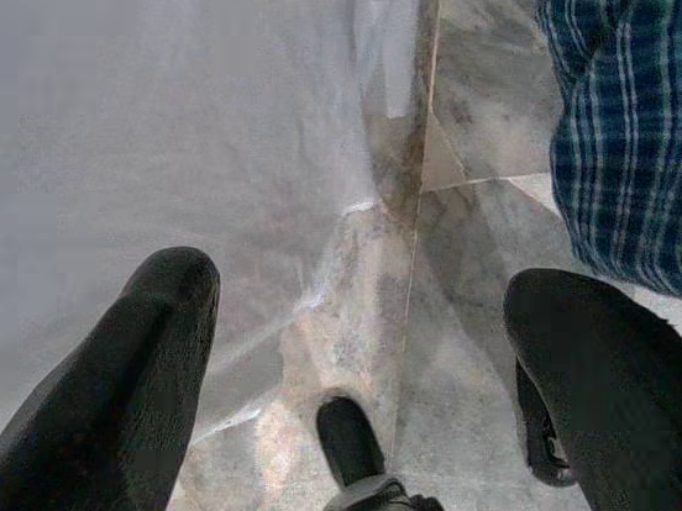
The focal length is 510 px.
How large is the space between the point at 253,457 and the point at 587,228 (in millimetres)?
498

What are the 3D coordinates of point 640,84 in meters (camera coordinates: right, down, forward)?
(0.132, -0.075, 0.219)

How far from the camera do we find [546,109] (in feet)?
2.167

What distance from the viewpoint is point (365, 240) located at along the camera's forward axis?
64.1cm

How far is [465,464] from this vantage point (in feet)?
2.032

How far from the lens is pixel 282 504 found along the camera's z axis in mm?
612

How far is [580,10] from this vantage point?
247mm

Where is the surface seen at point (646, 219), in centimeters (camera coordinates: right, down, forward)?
(14.0, -1.7, 23.0)

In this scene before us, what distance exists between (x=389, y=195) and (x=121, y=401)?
0.600 metres

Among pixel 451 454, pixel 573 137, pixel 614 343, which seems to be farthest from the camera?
pixel 451 454

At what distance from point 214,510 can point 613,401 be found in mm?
643

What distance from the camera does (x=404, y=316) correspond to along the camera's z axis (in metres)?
0.634

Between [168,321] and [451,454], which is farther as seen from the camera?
[451,454]

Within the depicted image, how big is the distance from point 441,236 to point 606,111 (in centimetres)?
40.6

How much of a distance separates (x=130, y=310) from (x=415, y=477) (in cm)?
61.7

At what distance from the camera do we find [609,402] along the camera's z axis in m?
0.071

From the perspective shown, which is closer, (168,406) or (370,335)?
(168,406)

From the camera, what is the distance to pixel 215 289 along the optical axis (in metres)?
0.098

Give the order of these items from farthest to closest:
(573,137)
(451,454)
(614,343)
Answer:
(451,454) → (573,137) → (614,343)

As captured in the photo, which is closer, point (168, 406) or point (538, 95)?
point (168, 406)

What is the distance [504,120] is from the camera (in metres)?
0.658

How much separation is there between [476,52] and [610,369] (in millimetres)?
674

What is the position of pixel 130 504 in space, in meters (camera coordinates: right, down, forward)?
(-0.026, 0.031, 0.062)
